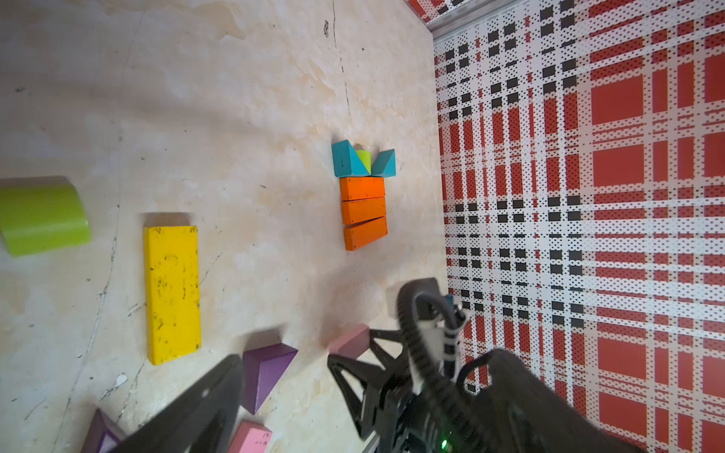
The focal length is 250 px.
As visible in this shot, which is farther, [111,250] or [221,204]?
[221,204]

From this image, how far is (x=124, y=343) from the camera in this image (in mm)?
170

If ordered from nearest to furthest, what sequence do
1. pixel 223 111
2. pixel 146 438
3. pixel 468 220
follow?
pixel 146 438, pixel 223 111, pixel 468 220

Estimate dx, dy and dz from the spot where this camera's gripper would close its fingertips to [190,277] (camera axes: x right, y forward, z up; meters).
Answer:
(-0.130, 0.093, 0.013)

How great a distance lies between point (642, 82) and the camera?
0.451 metres

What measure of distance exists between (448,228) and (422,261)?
0.609ft

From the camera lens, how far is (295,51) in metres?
0.286

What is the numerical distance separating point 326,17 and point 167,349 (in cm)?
37.2

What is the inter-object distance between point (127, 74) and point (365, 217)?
0.865 feet

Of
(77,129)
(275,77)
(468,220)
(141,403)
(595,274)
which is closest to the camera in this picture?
(77,129)

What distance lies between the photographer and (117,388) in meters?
0.167

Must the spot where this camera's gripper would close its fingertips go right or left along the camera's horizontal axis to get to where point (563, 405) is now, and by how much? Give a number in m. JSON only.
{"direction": "right", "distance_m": 0.052}

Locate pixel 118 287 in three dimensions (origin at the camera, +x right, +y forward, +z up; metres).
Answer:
(-0.164, 0.168, -0.039)

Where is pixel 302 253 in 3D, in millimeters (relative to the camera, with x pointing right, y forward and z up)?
(-72, 288, -31)

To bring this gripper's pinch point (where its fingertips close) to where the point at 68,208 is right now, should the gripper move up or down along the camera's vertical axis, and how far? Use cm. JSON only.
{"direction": "up", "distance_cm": 5.9}

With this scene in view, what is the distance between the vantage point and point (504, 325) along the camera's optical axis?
2.066 feet

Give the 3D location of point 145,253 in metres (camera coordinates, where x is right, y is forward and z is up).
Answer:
(-0.153, 0.176, -0.019)

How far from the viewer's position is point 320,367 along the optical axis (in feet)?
1.001

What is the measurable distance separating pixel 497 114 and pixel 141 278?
677mm

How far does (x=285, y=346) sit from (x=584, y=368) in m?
0.642

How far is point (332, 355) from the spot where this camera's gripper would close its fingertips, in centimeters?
21.7

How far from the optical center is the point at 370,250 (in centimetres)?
39.3

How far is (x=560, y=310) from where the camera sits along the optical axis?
21.96 inches

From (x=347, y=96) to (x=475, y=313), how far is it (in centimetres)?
58.7

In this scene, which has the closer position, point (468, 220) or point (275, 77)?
point (275, 77)

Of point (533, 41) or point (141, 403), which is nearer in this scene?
point (141, 403)

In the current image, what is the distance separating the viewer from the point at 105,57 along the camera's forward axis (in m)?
0.165
